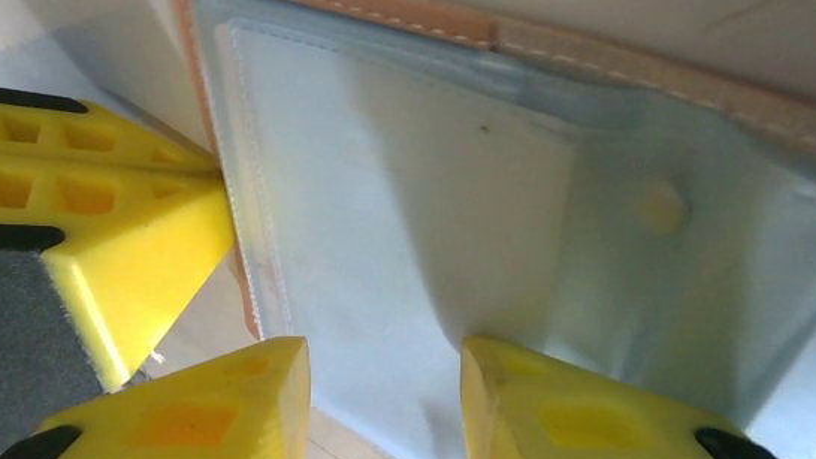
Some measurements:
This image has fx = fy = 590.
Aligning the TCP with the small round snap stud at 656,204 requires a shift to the right.
